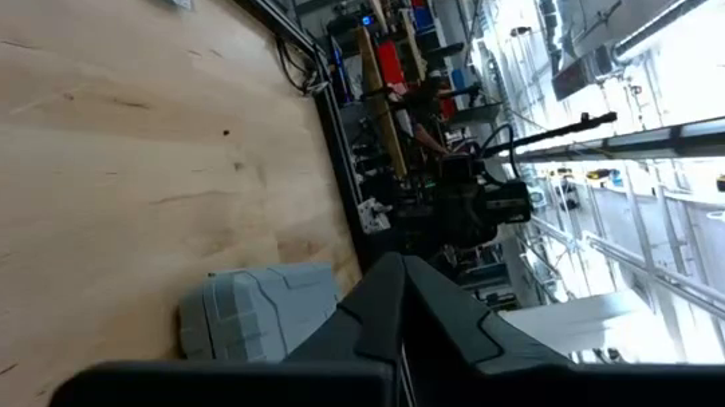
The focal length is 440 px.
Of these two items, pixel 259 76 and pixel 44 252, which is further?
pixel 259 76

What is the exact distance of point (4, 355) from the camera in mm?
165

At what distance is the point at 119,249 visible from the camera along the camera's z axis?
23.5cm

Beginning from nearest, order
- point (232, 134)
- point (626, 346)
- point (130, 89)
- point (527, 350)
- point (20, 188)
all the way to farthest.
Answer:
point (527, 350) < point (20, 188) < point (130, 89) < point (232, 134) < point (626, 346)

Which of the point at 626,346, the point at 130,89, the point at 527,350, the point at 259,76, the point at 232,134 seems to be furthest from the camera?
the point at 626,346

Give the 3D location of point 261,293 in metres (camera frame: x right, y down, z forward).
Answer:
(-0.066, 0.059, 0.284)

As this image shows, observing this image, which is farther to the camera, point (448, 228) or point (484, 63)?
point (484, 63)

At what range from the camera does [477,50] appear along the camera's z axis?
4.27m

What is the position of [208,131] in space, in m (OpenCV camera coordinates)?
(-0.130, -0.060, 0.361)

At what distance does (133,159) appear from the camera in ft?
0.87

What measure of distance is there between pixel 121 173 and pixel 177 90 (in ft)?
0.35

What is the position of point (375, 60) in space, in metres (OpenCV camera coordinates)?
(0.062, -0.687, 2.077)

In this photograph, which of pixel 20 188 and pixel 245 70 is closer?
pixel 20 188

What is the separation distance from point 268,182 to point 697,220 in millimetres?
3506

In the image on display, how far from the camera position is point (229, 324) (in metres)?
0.26

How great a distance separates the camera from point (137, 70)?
0.29 metres

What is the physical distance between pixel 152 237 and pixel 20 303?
89 mm

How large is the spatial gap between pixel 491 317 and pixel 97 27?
0.30m

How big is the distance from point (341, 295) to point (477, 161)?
0.914ft

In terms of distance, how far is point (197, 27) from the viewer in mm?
393

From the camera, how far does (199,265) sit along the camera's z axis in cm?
30.0

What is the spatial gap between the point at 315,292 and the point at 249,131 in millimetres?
180

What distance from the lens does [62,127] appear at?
219 mm
